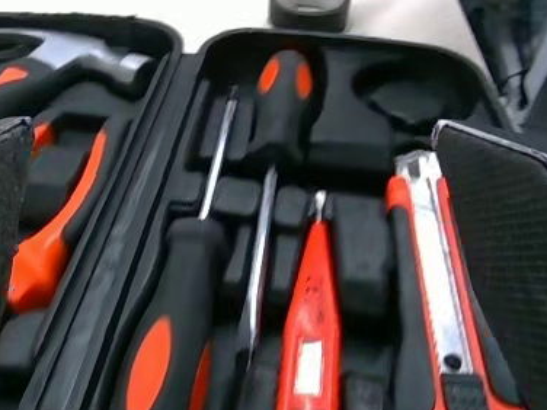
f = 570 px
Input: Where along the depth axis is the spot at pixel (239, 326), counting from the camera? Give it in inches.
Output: 7.5
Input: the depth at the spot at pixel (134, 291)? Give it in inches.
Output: 7.2
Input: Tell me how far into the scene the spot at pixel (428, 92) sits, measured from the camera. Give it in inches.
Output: 11.4
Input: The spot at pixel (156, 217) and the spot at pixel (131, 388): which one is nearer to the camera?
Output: spot at pixel (131, 388)
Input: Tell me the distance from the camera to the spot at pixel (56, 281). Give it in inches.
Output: 7.5
